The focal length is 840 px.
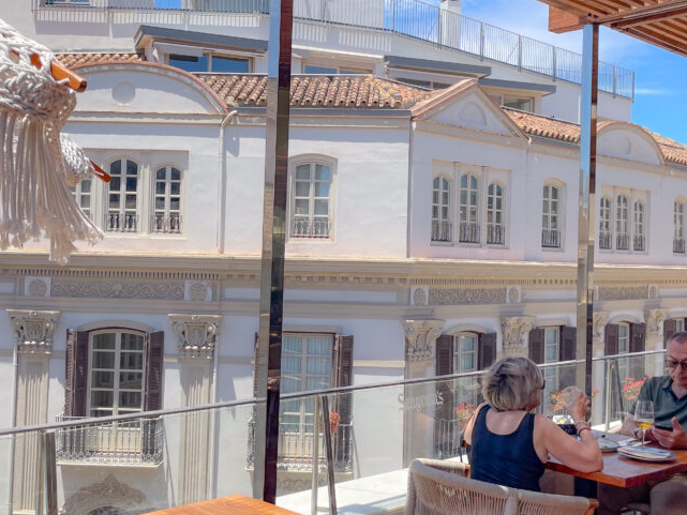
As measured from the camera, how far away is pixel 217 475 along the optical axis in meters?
3.64

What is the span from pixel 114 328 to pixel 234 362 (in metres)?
2.83

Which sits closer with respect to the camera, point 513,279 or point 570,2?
point 570,2

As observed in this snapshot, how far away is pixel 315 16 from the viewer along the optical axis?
2702 cm

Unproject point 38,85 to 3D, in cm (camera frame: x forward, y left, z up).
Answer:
(219, 80, 45)

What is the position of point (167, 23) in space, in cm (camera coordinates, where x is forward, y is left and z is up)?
(2585, 542, 724)

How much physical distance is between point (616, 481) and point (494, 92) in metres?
23.4

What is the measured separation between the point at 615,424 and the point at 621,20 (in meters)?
2.83

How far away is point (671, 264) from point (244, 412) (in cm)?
2529

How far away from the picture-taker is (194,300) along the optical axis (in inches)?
735

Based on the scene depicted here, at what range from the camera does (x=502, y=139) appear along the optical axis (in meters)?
21.1

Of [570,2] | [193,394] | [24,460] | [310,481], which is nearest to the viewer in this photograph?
[24,460]

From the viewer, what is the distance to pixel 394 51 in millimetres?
26947

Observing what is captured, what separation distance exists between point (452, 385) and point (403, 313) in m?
14.0

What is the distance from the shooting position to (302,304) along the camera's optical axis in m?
18.8

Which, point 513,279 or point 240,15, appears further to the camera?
point 240,15

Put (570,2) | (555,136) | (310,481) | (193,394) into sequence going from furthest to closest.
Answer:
(555,136), (193,394), (570,2), (310,481)

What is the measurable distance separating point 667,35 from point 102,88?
613 inches

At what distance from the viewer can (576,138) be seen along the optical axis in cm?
2391

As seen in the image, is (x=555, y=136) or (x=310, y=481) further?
(x=555, y=136)

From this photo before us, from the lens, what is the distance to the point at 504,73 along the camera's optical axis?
30.0 m

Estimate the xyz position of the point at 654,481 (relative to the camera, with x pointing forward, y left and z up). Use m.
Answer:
(4.03, -1.47, -1.06)

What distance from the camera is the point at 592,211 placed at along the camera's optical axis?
5412 mm
